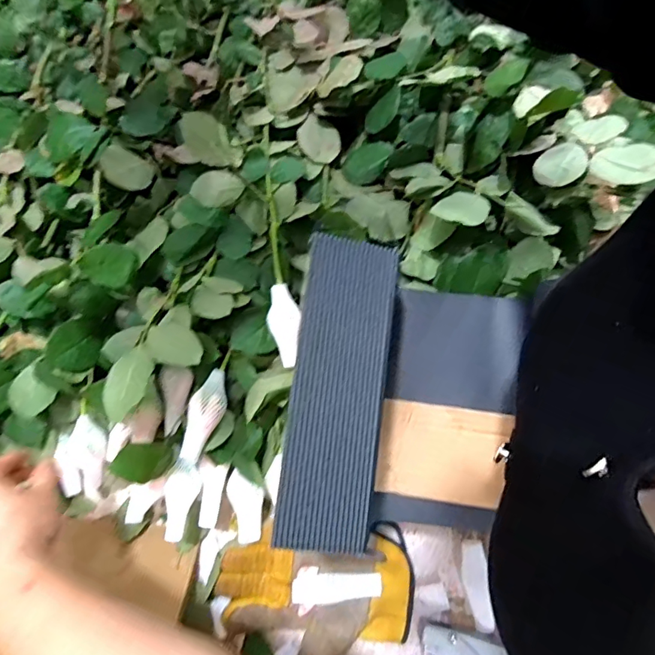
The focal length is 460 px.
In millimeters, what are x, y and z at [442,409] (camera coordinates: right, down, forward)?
(104, 74, 419)

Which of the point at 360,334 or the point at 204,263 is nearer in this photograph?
the point at 360,334

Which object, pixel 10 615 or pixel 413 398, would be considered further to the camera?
pixel 413 398

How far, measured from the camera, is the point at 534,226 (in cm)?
42.4

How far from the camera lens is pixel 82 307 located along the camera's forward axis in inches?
18.90

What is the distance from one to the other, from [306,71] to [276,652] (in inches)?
24.21

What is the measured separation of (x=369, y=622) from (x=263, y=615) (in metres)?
0.106

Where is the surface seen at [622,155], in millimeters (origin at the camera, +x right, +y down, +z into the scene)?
(277, -162, 434)

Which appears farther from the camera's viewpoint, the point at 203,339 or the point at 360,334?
the point at 203,339

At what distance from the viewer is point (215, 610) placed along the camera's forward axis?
0.466 meters

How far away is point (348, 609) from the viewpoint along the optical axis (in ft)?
1.523

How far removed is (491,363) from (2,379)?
0.479 meters

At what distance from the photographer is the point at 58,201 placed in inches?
19.22

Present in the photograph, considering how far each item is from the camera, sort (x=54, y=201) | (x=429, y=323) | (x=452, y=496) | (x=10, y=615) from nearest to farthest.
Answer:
1. (x=10, y=615)
2. (x=452, y=496)
3. (x=429, y=323)
4. (x=54, y=201)

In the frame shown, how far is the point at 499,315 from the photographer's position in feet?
1.432

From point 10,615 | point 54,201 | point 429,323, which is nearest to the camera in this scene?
point 10,615

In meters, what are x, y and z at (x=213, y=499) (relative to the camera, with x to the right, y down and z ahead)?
(-0.115, 0.174, 0.468)

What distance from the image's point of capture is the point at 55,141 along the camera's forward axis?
0.479 metres

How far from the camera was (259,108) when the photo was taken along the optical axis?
502 mm

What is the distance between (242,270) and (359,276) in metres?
0.175

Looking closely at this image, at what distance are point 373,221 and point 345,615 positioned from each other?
15.83 inches

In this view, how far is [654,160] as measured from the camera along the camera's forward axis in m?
0.420
